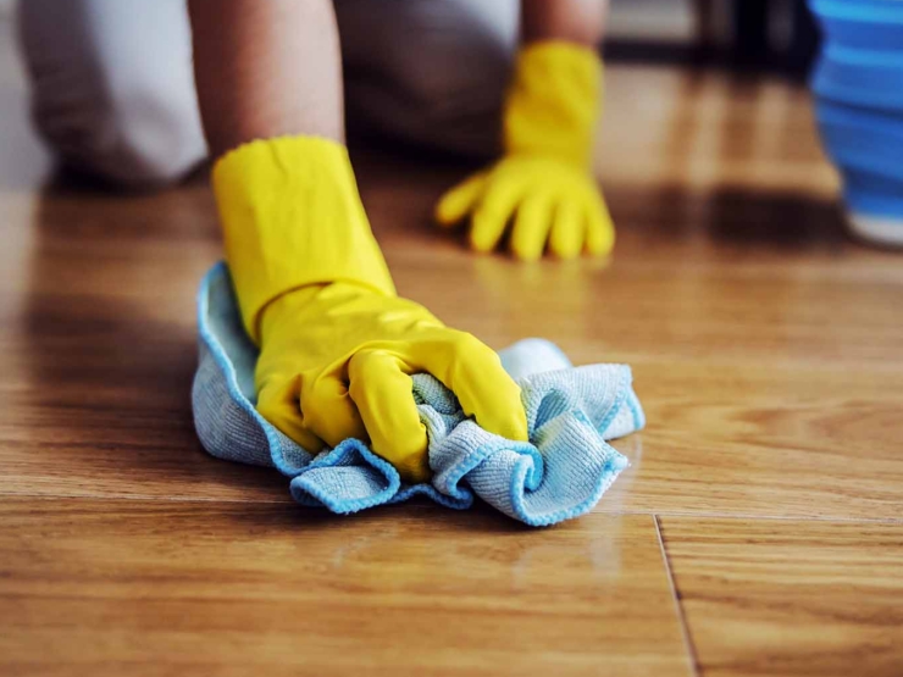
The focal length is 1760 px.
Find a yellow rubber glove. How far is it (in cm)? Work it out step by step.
Position in the image: (339, 311)
Endpoints: (230, 153), (427, 477)
Span in pixels = √((427 − 230)² + (477 − 153)²) = 379 px
Real span ≈ 23.9 cm
Depth = focal length × real span / span in pixels = 1760 × 23.9 / 379 = 111.0 cm
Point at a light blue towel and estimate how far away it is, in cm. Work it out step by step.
Position in the image: (453, 439)
Endpoints: (193, 399), (625, 458)
Span in pixels = √((625 − 193)² + (458 − 399)²) = 436 px
Real span ≈ 25.0 cm
Depth = focal length × real span / span in pixels = 1760 × 25.0 / 436 = 100.9 cm
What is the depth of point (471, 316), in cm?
129.4
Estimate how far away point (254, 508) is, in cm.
98.9
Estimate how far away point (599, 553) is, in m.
0.96
